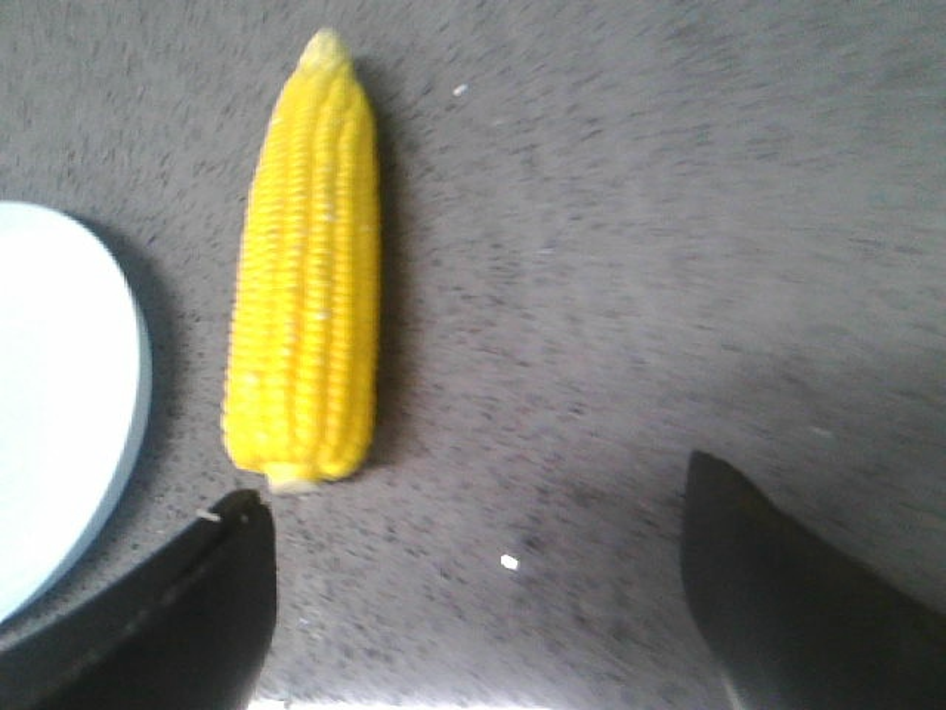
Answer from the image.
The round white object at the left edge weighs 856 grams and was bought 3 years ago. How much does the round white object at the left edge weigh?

It weighs 856 grams.

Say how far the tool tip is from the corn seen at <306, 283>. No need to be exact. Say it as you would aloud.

Fourteen centimetres

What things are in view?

Corn, a round white object, dark gripper fingers, a grey surface

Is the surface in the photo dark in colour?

Yes, the surface is dark grey.

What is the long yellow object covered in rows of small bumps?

It is an ear of corn.

